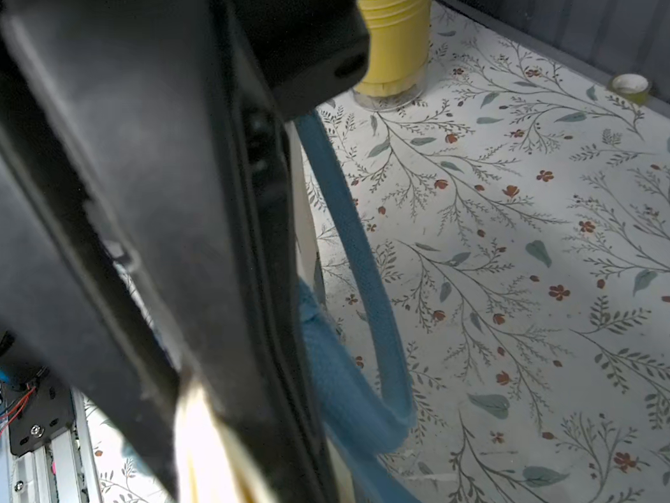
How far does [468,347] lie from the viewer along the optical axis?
1.337 feet

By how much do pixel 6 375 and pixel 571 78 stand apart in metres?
0.742

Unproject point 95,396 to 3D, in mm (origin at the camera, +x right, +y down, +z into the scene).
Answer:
(-35, 20, 58)

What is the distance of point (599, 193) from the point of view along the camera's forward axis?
0.485 meters

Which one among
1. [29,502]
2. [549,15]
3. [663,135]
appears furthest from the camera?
[549,15]

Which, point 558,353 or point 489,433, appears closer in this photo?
point 489,433

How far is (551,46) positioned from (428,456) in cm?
55.1

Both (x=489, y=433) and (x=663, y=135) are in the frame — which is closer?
(x=489, y=433)

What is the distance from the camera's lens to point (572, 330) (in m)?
0.403

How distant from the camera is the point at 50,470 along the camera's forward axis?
1.288 ft

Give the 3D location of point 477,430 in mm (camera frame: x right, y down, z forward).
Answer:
(117, 141, 364)

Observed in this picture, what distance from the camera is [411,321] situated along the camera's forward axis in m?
0.430

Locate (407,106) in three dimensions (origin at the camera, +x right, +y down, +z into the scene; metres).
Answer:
(0.092, -0.180, 0.616)

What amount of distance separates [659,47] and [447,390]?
454 millimetres

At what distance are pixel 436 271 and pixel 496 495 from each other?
0.658 feet

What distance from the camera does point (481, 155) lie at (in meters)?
0.544

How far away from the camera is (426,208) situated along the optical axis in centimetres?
51.1

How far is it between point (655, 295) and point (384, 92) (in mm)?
366

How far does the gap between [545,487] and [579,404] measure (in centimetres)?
7.1

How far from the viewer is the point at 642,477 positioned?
331 mm

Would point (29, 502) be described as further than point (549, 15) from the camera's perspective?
No

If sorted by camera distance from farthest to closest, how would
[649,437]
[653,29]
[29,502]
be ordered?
[653,29]
[29,502]
[649,437]

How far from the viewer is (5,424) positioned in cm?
41.2
